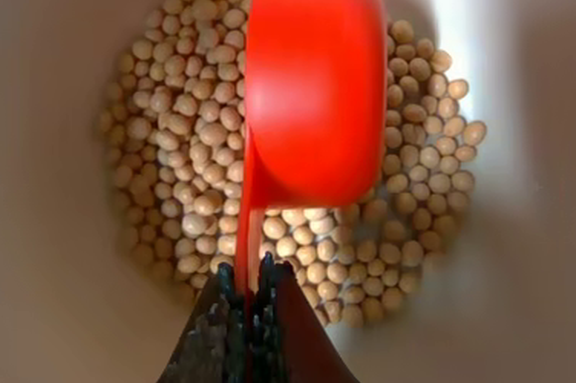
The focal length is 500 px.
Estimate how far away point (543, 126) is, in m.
0.136
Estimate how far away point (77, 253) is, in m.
0.139
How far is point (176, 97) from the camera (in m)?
0.159
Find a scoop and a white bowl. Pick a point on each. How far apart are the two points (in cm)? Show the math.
Scoop: pixel (317, 55), depth ~ 9.9 cm
White bowl: pixel (566, 319), depth ~ 11.8 cm
Gap across the image ~ 8.7 cm
Depth gap = 11.8 - 9.9 = 1.9 cm
Straight-line distance = sqrt(gap across the image**2 + depth gap**2) = sqrt(8.7**2 + 1.9**2) = 8.9 cm
